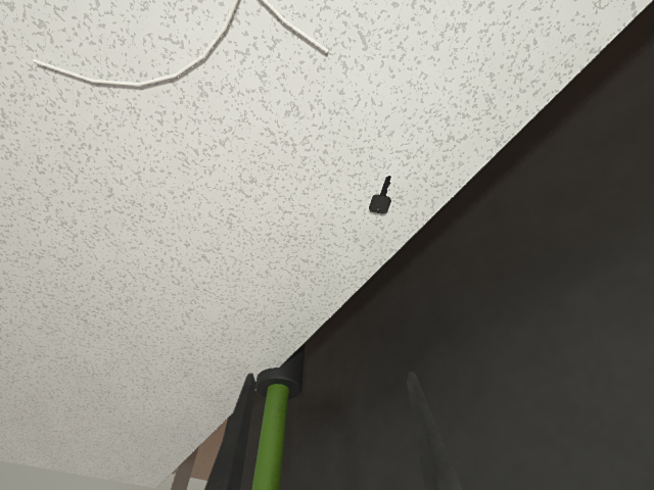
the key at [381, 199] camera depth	0.377 m
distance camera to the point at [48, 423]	0.774 m
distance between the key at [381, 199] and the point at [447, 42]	0.162 m
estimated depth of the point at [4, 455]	0.910 m
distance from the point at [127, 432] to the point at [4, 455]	0.446 m
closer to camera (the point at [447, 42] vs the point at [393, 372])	the point at [447, 42]
